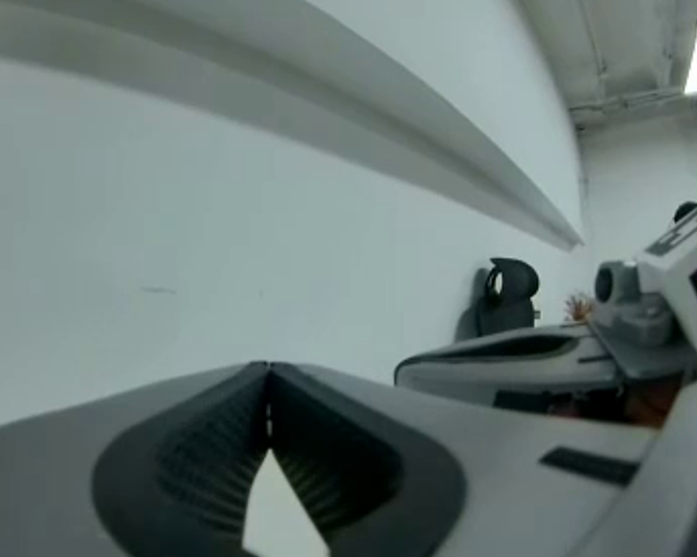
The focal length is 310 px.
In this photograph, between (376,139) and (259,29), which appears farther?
(376,139)

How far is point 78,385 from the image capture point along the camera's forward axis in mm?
306

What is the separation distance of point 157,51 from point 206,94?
101 mm

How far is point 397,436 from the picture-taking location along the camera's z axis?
2.61 inches

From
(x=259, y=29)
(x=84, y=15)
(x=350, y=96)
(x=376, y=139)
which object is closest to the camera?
(x=84, y=15)

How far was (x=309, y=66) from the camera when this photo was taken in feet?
1.594

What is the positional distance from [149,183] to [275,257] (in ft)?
0.779

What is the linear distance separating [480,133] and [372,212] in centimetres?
40.4

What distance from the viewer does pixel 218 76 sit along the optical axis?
1.256 feet

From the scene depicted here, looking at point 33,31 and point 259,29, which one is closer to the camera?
point 33,31

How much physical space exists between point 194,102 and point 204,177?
0.119 m

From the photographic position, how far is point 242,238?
458mm

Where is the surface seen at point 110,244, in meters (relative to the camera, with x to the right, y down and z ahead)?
(-0.300, -0.032, 0.316)

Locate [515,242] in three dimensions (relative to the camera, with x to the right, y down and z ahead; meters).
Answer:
(0.856, -0.154, 1.542)

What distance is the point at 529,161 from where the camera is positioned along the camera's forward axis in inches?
46.23

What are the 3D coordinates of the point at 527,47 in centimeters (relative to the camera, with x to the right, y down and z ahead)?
(117.9, -131.0, 148.6)

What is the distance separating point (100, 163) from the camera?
28.7 cm

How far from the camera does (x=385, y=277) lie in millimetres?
738

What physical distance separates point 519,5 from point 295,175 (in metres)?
2.442

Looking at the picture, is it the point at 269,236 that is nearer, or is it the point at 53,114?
the point at 53,114

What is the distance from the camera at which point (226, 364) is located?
46.4 centimetres

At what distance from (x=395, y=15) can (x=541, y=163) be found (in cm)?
126.1

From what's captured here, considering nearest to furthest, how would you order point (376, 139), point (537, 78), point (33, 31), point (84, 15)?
point (33, 31)
point (84, 15)
point (376, 139)
point (537, 78)
